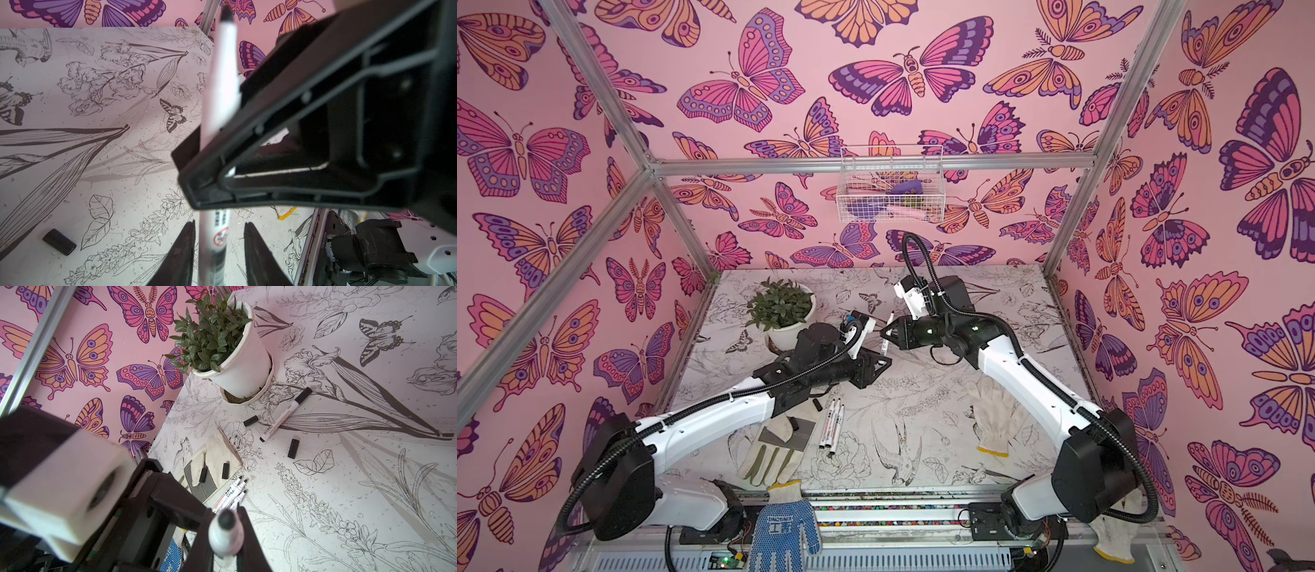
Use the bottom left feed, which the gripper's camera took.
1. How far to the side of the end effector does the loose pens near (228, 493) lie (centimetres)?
Right: 1.4cm.
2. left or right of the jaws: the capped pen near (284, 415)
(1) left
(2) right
2
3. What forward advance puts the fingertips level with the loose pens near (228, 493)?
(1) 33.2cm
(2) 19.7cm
2
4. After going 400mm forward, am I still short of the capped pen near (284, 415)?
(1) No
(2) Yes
1
